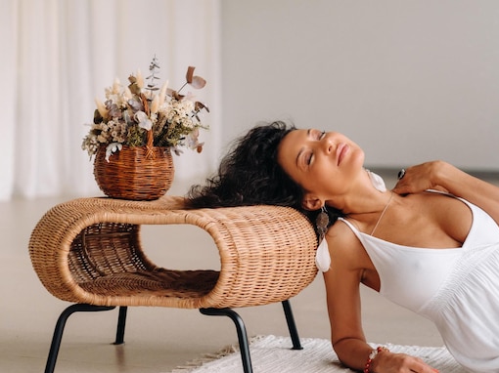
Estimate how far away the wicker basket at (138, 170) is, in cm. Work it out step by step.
Edges: (93, 173), (174, 173)
Physical size ≈ 24.1 cm
Size in the image = 174 - 93 = 81 px
Focal length ≈ 910 px
Depth = focal length * physical size / size in the image = 910 * 24.1 / 81 = 270.8 cm
